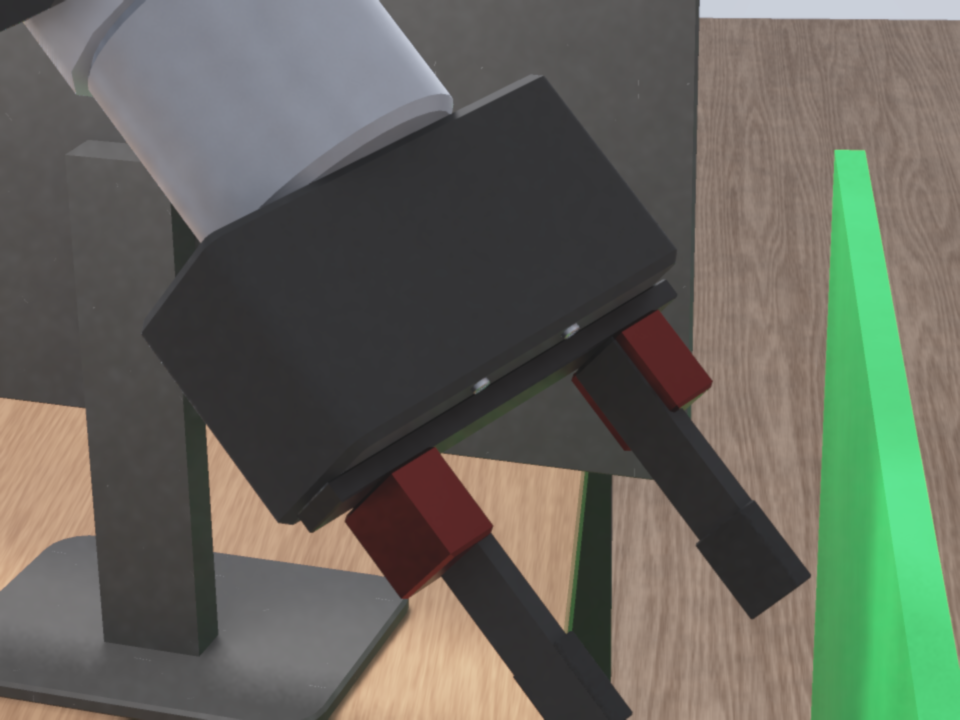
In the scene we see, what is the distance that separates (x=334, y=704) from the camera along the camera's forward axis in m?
1.287

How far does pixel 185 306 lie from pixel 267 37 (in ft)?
0.227

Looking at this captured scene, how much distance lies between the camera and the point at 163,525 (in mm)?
1301

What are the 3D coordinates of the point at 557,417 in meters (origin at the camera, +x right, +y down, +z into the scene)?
(0.038, 0.028, 1.236)

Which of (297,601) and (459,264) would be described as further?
(297,601)

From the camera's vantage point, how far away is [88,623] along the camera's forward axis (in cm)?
136.0

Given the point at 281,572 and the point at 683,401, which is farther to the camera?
the point at 281,572

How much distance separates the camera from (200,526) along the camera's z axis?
1.308 m

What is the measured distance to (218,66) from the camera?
617mm

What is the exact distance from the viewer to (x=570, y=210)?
0.648m

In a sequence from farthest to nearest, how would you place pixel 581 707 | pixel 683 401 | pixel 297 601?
pixel 297 601 → pixel 683 401 → pixel 581 707

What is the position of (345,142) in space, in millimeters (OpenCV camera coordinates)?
(-33, -53, 614)

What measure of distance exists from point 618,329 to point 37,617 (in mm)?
775

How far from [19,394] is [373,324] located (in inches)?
30.02

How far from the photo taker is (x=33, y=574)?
55.67 inches

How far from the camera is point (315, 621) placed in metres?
1.359

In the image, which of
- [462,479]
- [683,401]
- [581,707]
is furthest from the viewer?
[462,479]

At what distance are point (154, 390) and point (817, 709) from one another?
2.239 feet

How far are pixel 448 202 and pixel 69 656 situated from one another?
29.64 inches

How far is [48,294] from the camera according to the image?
1303 millimetres

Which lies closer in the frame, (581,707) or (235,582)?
(581,707)

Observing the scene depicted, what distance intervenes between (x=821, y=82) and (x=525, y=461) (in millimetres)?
3610

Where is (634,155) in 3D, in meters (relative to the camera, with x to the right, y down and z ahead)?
(0.071, -0.095, 1.172)
